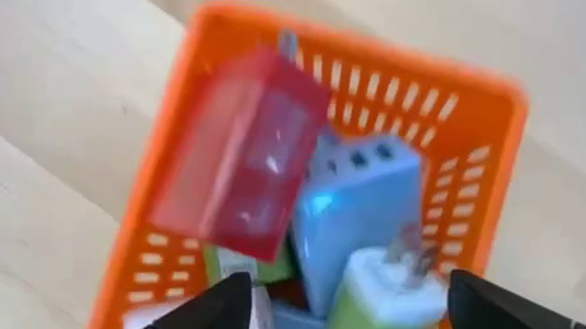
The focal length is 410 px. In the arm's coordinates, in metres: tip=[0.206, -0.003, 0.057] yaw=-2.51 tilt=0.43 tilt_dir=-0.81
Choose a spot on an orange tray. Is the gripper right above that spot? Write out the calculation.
Orange tray: at (469, 184)
Going straight down, the gripper lands at: (353, 288)
Gap right in the picture ≈ 0.042 m
Gap up in the picture ≈ 0.034 m
Picture right, in the arm's axes = (cos(yaw), sin(yaw)) = (cos(-2.51), sin(-2.51)) = (-0.807, -0.590)
Picture up, in the arm's axes = (-sin(yaw), cos(yaw)) = (0.590, -0.807)
Move = gap right × picture right + gap up × picture up = 0.042 × (-0.807, -0.590) + 0.034 × (0.590, -0.807) = (-0.014, -0.052) m
Goal = tip + move = (0.206, -0.003) + (-0.014, -0.052) = (0.192, -0.055) m
Distance to move = √((-0.014)² + (-0.052)²) = 0.054 m
Lined up (within 0.02 m)? 0.054 ≥ 0.02, so no
